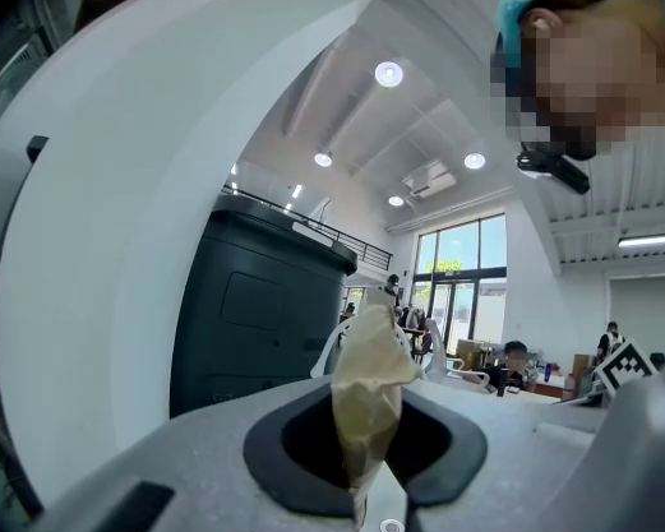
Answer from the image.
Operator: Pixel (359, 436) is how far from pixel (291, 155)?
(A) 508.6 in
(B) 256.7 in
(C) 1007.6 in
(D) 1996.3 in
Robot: (B) 256.7 in
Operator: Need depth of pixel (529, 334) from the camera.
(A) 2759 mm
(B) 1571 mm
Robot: (A) 2759 mm
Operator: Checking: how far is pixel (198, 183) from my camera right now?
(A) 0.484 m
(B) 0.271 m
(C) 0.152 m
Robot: (B) 0.271 m
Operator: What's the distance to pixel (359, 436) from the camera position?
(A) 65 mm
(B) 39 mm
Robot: (A) 65 mm
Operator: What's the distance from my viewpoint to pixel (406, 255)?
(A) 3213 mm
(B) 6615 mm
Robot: (B) 6615 mm
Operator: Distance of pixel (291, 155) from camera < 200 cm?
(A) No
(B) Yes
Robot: (A) No
